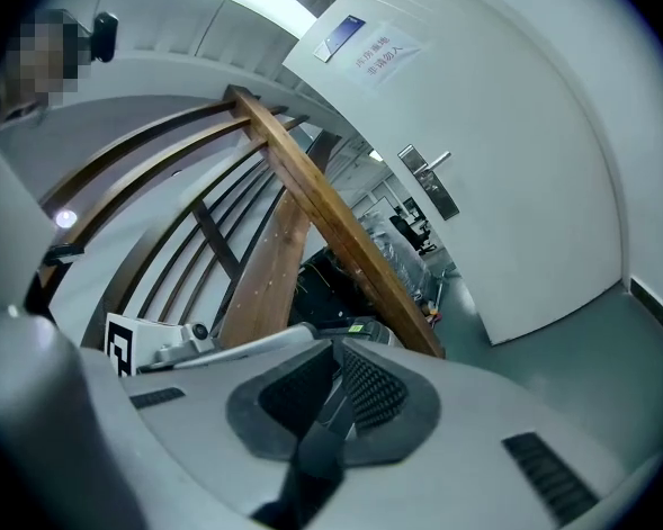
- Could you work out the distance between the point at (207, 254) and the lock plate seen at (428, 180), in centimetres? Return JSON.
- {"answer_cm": 208.1}
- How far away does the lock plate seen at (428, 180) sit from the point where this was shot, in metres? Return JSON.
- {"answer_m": 0.576}
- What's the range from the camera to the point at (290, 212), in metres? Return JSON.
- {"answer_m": 0.809}
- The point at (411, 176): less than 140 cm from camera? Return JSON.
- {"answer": true}
